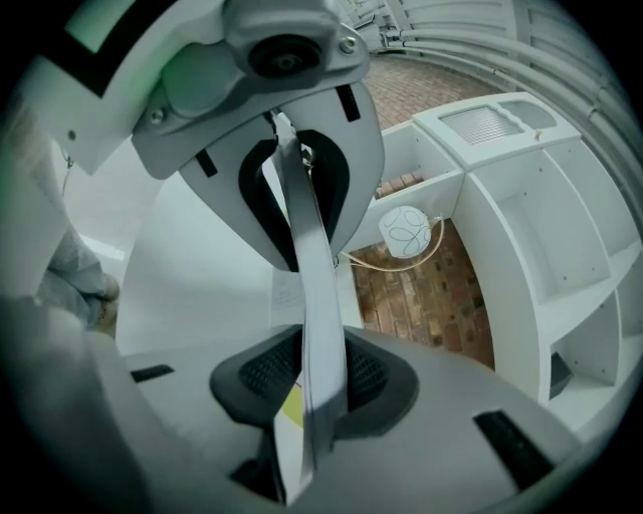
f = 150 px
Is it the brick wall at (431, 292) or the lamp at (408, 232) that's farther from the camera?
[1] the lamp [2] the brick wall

[2] the brick wall

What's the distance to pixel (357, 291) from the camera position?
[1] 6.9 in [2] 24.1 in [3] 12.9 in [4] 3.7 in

[2] 24.1 in

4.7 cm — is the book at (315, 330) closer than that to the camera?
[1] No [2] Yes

[1] No

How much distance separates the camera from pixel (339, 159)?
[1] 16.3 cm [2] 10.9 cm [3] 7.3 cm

[3] 7.3 cm

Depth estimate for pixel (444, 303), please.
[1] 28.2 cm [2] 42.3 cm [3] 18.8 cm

[2] 42.3 cm

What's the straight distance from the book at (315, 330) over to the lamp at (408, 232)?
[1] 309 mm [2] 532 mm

[1] 309 mm

